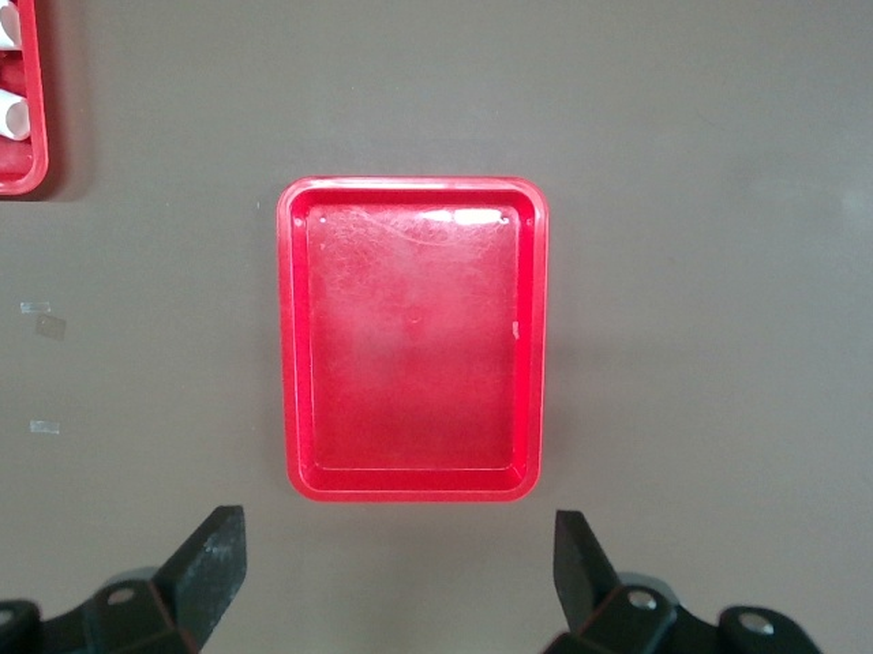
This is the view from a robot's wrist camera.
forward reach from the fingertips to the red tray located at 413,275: 396 mm
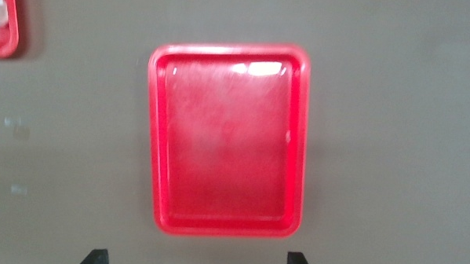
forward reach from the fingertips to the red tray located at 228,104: 383 mm
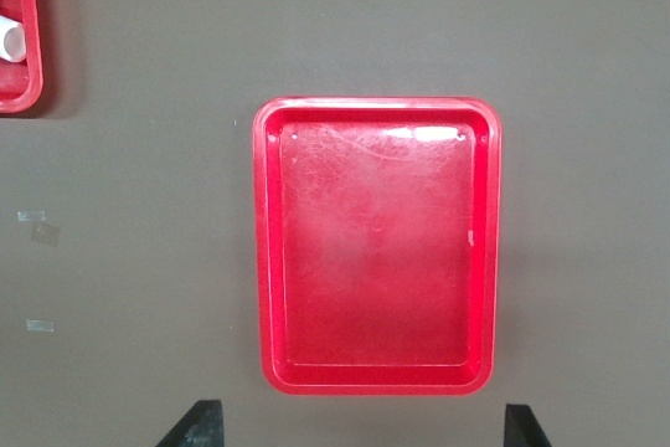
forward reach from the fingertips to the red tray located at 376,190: 392 mm
